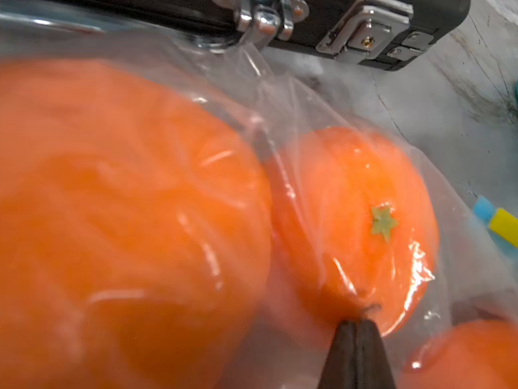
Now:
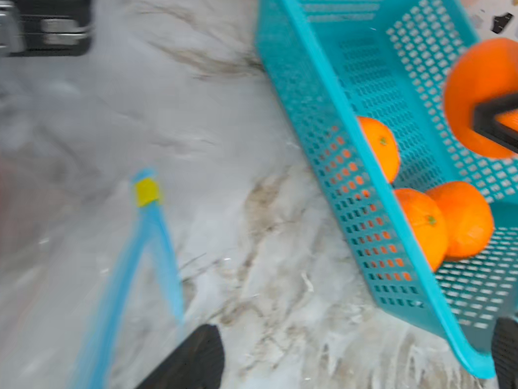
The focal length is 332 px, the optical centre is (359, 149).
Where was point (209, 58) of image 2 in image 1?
[479, 94]
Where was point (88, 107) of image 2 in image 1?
[390, 133]
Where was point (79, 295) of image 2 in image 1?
hidden
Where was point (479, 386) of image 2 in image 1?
out of view
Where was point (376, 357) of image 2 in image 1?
out of view
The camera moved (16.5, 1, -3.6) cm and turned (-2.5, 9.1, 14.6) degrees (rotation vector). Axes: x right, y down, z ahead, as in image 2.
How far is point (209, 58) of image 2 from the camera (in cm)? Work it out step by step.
Same point in image 1: (479, 94)
Lens distortion: small, but non-square pixels can throw off triangulation
Estimated depth: about 28.8 cm
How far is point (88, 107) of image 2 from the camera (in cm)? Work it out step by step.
Same point in image 1: (390, 133)
Lens distortion: small
Without the rotation = (390, 133) rotated by (2.5, -9.1, -14.6) degrees = (331, 118)
Shift in x = 331 - 88 = 243 px
Pixels from centre = 331 - 359 = -28 px
Depth = (focal length * move right - pixels from centre * move ahead) / shift = (332 * 16.5 - (-28) * (-3.6)) / 243 = (5478 - 100.8) / 243 = 5377.2 / 243 = 22.1 cm
